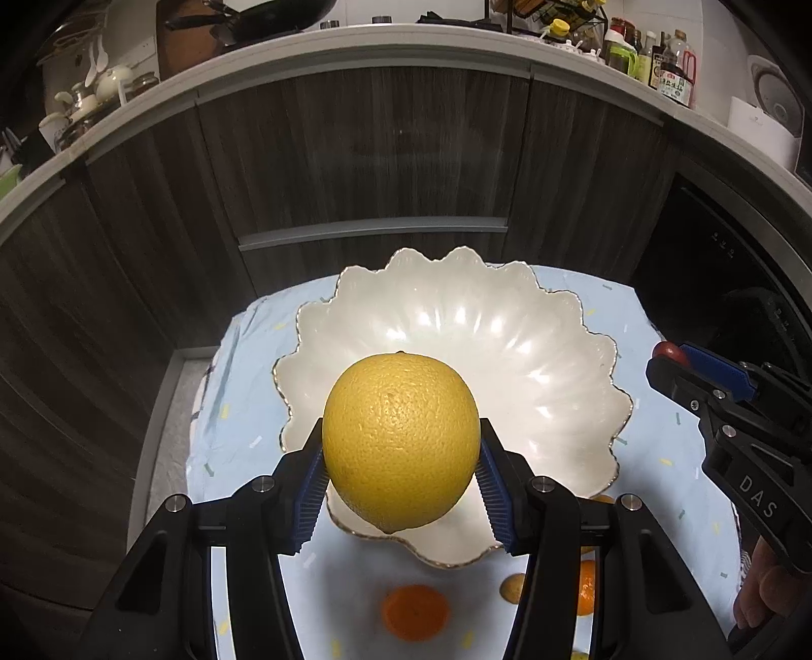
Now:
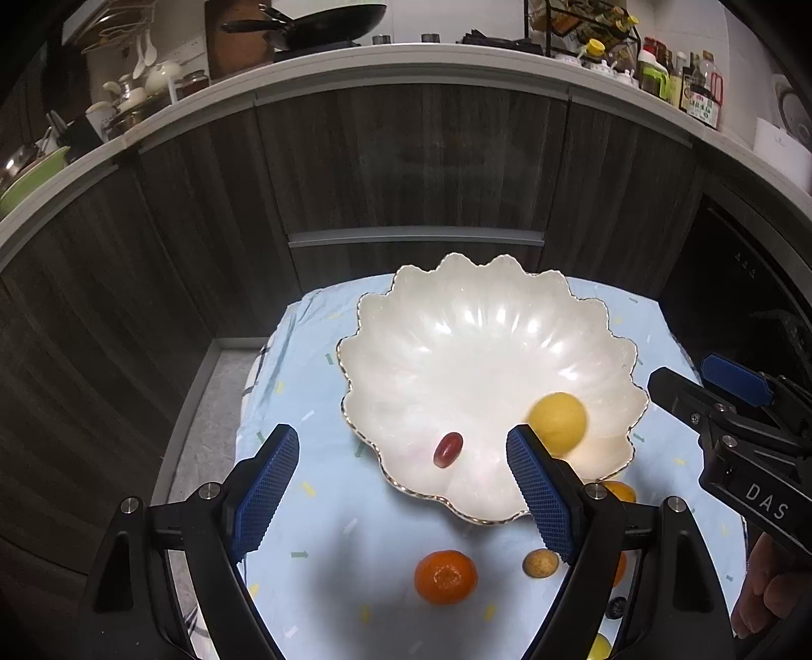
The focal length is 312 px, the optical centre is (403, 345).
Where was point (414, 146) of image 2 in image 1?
[365, 136]
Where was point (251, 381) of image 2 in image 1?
[197, 405]
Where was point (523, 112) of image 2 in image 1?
[481, 94]
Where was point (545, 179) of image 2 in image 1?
[506, 163]
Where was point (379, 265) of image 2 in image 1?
[335, 262]
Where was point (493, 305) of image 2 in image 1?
[451, 304]
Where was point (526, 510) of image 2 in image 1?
[495, 542]
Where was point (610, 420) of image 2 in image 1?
[589, 428]
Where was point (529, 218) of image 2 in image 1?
[490, 205]
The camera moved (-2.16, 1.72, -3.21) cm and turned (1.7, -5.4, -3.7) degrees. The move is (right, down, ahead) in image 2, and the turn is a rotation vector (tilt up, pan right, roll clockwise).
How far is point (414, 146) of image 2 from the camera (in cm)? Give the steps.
Match in image 1: (365, 136)
Lens distortion: too large to triangulate
Estimated depth ≈ 49.5 cm
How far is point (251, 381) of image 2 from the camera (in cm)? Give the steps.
Match in image 1: (197, 405)
Lens distortion: too large to triangulate
Estimated depth ≈ 32.4 cm
